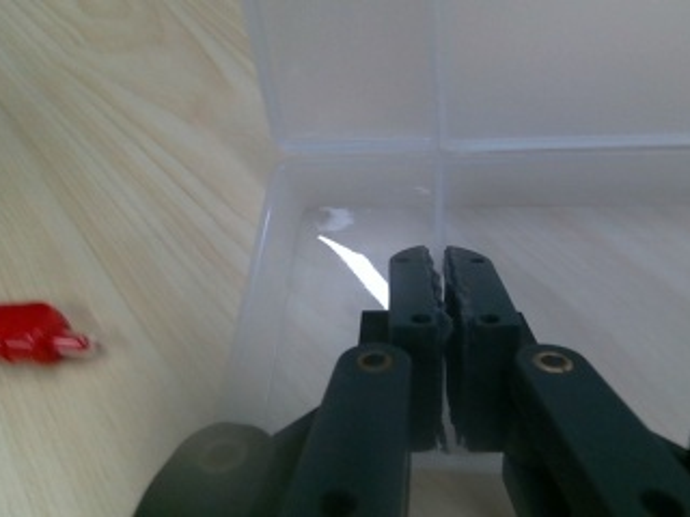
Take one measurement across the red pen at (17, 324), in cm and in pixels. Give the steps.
Real span ≈ 1.5 cm
Edges: (17, 304), (17, 360)
Span in the image = 360 - 304 = 56 px
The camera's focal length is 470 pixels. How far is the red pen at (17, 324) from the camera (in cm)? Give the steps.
Distance = focal length * real span / span in the image = 470 * 1.5 / 56 = 12.6 cm
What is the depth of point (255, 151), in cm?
15.2
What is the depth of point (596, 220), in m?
0.110
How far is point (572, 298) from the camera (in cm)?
10.8
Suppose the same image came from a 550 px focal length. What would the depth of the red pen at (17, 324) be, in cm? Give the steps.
Distance = focal length * real span / span in the image = 550 * 1.5 / 56 = 14.7 cm
